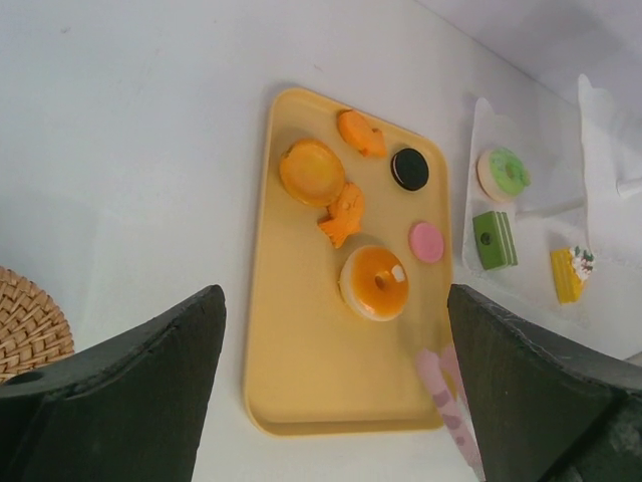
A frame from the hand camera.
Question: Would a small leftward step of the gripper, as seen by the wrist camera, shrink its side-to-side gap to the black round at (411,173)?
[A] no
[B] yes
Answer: A

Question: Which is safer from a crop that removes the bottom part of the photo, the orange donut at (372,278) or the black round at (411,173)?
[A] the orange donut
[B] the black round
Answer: B

